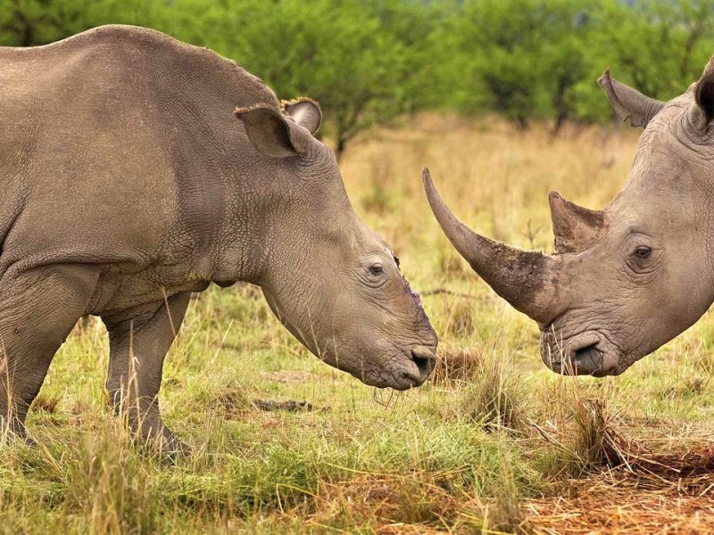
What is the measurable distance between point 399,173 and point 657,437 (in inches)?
878

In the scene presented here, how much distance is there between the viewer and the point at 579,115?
4937 cm

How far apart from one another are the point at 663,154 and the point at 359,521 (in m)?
3.02

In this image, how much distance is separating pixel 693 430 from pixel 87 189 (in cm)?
368

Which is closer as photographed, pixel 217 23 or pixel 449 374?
pixel 449 374

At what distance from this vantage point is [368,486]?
10250 millimetres

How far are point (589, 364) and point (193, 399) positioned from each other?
318cm

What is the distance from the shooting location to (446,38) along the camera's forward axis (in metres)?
47.7

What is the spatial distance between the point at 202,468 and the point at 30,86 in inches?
71.9

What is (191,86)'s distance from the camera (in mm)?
11687

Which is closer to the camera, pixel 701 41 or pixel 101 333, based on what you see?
pixel 101 333

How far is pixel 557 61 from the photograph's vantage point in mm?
51125

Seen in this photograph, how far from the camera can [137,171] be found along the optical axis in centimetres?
1100

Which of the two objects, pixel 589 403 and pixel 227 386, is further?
pixel 227 386

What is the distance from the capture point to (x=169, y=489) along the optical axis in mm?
10344

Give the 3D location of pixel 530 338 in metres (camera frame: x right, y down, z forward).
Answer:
(1.19, 0.49, 17.47)

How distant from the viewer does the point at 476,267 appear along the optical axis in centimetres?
1170

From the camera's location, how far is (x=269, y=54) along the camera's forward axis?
30.6 m

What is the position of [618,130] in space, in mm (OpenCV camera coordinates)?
(4500, -2354, 43719)

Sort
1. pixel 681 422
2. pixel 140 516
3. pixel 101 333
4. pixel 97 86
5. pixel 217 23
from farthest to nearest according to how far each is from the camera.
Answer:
pixel 217 23
pixel 101 333
pixel 681 422
pixel 97 86
pixel 140 516

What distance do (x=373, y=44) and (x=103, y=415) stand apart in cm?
2581

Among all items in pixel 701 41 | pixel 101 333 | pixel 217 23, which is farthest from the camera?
pixel 701 41

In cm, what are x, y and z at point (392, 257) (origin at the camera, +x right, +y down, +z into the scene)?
(17, -5, 1199)
